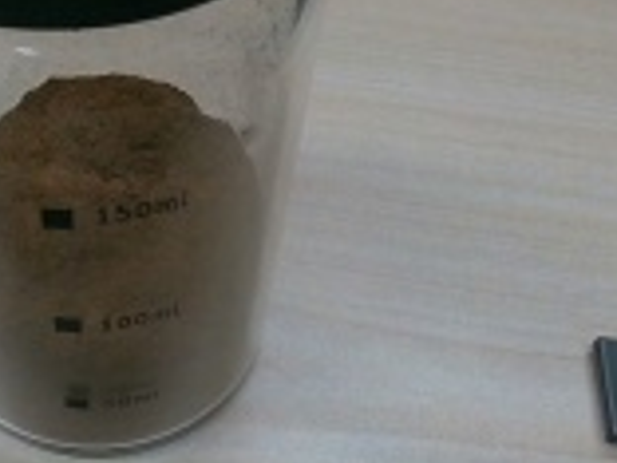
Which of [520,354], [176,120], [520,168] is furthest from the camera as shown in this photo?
[520,168]

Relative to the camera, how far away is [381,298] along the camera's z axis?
0.17m

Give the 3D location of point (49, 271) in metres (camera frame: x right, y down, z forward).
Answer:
(-0.030, 0.005, 0.097)

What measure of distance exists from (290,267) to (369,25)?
0.08 m

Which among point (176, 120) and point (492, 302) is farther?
point (492, 302)

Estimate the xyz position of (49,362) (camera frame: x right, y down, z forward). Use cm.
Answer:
(-3.5, 1.8, 11.2)

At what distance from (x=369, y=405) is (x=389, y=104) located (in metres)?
0.08

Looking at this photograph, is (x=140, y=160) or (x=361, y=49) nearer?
(x=140, y=160)

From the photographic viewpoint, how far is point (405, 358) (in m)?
0.16

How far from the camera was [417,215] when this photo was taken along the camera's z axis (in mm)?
182

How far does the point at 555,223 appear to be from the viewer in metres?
0.19

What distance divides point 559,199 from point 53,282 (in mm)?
124

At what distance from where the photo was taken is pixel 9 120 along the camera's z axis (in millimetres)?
81

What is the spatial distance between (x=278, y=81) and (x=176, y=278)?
1.08 inches

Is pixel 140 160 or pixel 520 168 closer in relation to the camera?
pixel 140 160

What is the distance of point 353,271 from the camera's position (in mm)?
171

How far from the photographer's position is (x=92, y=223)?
0.09m

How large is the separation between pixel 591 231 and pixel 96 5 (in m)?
0.14

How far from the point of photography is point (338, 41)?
0.21 m

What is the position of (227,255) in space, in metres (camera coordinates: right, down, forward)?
(-0.011, 0.003, 0.109)

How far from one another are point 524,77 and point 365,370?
94 millimetres

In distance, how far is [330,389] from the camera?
6.02 inches

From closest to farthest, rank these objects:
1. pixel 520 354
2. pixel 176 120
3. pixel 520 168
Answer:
pixel 176 120
pixel 520 354
pixel 520 168
